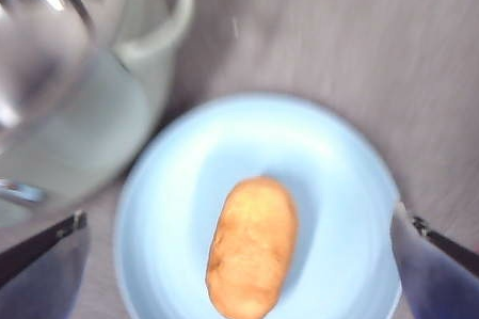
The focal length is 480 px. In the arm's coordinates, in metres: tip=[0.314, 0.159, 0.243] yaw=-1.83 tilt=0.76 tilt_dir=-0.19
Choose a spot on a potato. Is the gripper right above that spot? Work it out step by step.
Potato: pixel (252, 246)
Spot straight below the gripper: (257, 281)
Offset right in the picture ≈ -0.004 m
Offset up in the picture ≈ 0.020 m
Picture right, in the arm's axes = (cos(yaw), sin(yaw)) = (cos(-1.83), sin(-1.83)) = (-0.256, -0.967)
Picture up, in the arm's axes = (-sin(yaw), cos(yaw)) = (0.967, -0.256)
Move = offset right × picture right + offset up × picture up = -0.004 × (-0.256, -0.967) + 0.020 × (0.967, -0.256) = (0.020, -0.001) m
New position = tip + move = (0.314, 0.159) + (0.020, -0.001) = (0.334, 0.158) m
Length of the move = √(0.020² + (-0.001)²) = 0.02002 m
Lined up (within 0.02 m)? 0.02002 ≥ 0.02, so no
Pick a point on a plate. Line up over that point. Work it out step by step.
Plate: pixel (351, 197)
Spot straight below the gripper: (257, 281)
Offset right in the picture ≈ 0.067 m
Offset up in the picture ≈ 0.063 m
Picture right, in the arm's axes = (cos(yaw), sin(yaw)) = (cos(-1.83), sin(-1.83)) = (-0.256, -0.967)
Picture up, in the arm's axes = (-sin(yaw), cos(yaw)) = (0.967, -0.256)
Move = offset right × picture right + offset up × picture up = 0.067 × (-0.256, -0.967) + 0.063 × (0.967, -0.256) = (0.044, -0.081) m
New position = tip + move = (0.314, 0.159) + (0.044, -0.081) = (0.358, 0.078) m
Length of the move = √(0.044² + (-0.081)²) = 0.092 m
Already lined up (within 0.02 m)? 0.092 ≥ 0.02, so no
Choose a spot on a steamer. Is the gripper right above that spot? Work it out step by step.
Steamer: pixel (107, 123)
Spot straight below the gripper: (257, 281)
Offset right in the picture ≈ -0.093 m
Offset up in the picture ≈ 0.091 m
Picture right, in the arm's axes = (cos(yaw), sin(yaw)) = (cos(-1.83), sin(-1.83)) = (-0.256, -0.967)
Picture up, in the arm's axes = (-sin(yaw), cos(yaw)) = (0.967, -0.256)
Move = offset right × picture right + offset up × picture up = -0.093 × (-0.256, -0.967) + 0.091 × (0.967, -0.256) = (0.112, 0.067) m
New position = tip + move = (0.314, 0.159) + (0.112, 0.067) = (0.426, 0.226) m
Length of the move = √(0.112² + 0.067²) = 0.131 m
Lined up (within 0.02 m)? 0.131 ≥ 0.02, so no
